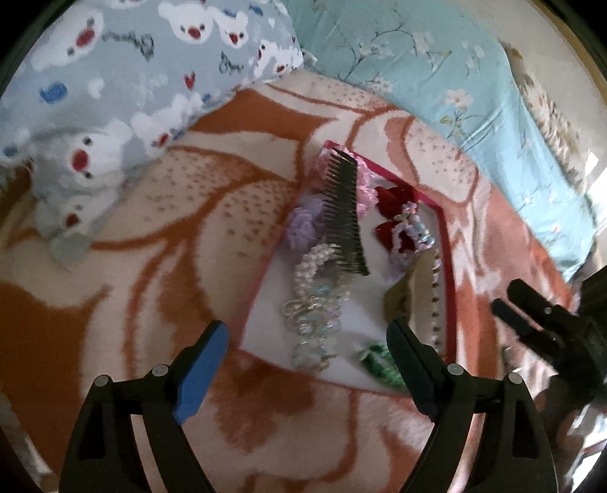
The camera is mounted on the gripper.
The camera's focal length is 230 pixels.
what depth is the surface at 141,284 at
180 mm
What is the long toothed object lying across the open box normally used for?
Combing hair
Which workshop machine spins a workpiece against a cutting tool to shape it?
A lathe
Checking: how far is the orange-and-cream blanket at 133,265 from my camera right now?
185 mm
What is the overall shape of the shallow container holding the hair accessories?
Rectangular
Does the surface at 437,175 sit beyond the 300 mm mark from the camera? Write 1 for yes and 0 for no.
1
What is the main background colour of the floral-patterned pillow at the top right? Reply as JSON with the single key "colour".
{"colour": "light blue"}
